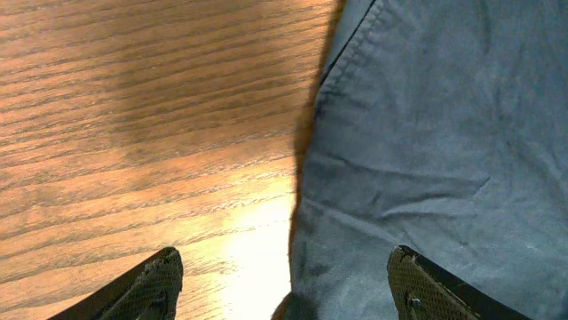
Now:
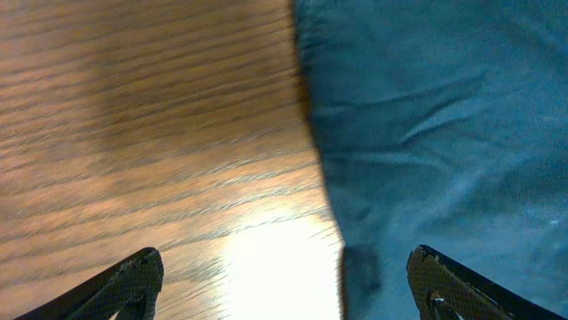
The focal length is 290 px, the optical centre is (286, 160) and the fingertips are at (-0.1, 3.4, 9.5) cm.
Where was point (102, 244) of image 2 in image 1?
[134, 233]
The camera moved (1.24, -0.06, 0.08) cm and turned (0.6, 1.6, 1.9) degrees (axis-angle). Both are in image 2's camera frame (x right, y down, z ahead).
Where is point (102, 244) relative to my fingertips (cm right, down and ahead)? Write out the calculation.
Match in image 1: (134, 233)
Lens distortion: small
With the camera's turn undone = (134, 233) rotated by (-0.6, -1.6, -1.9) degrees = (126, 243)
Shift in x = 126 - 102 = 24 px
Pixels from centre = 126 - 286 = -160 px
Depth = (focal length * move right - pixels from centre * move ahead) / shift = (290 * 1.24 - (-160) * 0.08) / 24 = (359.6 - (-12.8)) / 24 = 372.4 / 24 = 15.5 cm
Right of the camera: about -10.0 cm
Down from the camera: about 4.5 cm
From the fingertips = (right, down, depth) - fingertips = (-10.0, 4.5, 15.5) - (-0.1, 3.4, 9.5) = (-9.9, 1.1, 6.0) cm
Between the fingers? no
